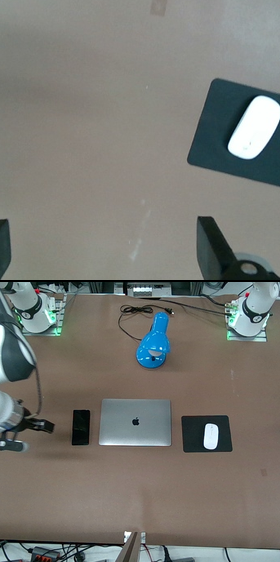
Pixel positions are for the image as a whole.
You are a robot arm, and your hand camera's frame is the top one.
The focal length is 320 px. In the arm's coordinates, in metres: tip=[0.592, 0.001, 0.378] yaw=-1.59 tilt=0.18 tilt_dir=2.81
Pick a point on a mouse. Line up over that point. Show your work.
Mouse: pixel (255, 127)
Going straight down, the gripper lands at: (131, 81)
Gap right in the picture ≈ 0.205 m
Gap up in the picture ≈ -0.075 m
Picture right, in the arm's axes = (cos(yaw), sin(yaw)) = (cos(-1.59), sin(-1.59)) = (-0.019, -1.000)
Picture up, in the arm's axes = (-sin(yaw), cos(yaw)) = (1.000, -0.019)
Move = gap right × picture right + gap up × picture up = 0.205 × (-0.019, -1.000) + (-0.075) × (1.000, -0.019) = (-0.079, -0.204) m
Target = tip + move = (0.592, 0.001) + (-0.079, -0.204) = (0.513, -0.203) m
Length of the move = √((-0.079)² + (-0.204)²) = 0.219 m
Lined up already (within 0.02 m)? 0.219 ≥ 0.02, so no
